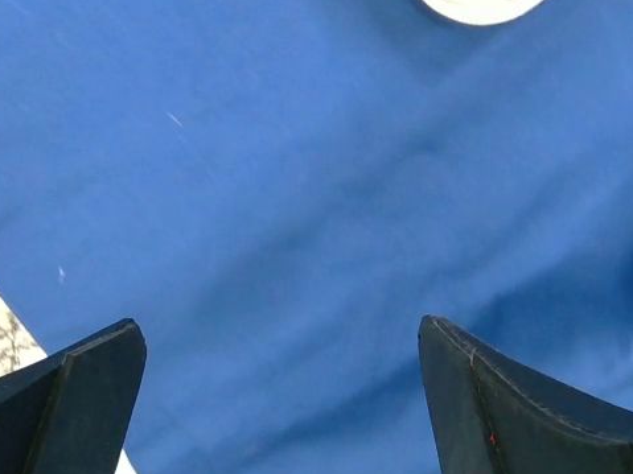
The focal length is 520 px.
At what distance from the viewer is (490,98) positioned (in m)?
0.234

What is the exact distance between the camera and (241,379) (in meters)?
0.262

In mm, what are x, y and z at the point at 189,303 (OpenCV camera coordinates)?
(-65, 34, 262)

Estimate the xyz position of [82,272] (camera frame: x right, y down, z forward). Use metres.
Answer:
(-0.121, 0.019, 0.265)

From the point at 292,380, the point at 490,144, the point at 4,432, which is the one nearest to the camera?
the point at 4,432

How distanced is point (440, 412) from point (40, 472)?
88 mm

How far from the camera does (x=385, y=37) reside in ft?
0.764

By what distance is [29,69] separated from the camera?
0.248 metres

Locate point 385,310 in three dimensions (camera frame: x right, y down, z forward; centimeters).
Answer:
(3.3, 3.6, 25.0)

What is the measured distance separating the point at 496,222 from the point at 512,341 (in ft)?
0.185

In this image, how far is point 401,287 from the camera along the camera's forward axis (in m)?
0.248

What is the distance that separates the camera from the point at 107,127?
0.819 ft

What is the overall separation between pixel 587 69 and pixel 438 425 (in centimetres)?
17.8

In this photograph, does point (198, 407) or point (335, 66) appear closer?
point (335, 66)

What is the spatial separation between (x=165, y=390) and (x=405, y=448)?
0.130 metres

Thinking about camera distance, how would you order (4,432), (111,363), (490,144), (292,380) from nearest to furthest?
(4,432) < (111,363) < (490,144) < (292,380)

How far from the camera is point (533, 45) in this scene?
9.01 inches

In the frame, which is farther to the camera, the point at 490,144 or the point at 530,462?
the point at 490,144

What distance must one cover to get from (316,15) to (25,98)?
14.5 cm

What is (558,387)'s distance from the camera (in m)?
0.091

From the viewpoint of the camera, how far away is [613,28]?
22.5 cm

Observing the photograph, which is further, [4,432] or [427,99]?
[427,99]

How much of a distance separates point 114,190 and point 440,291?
16.6cm
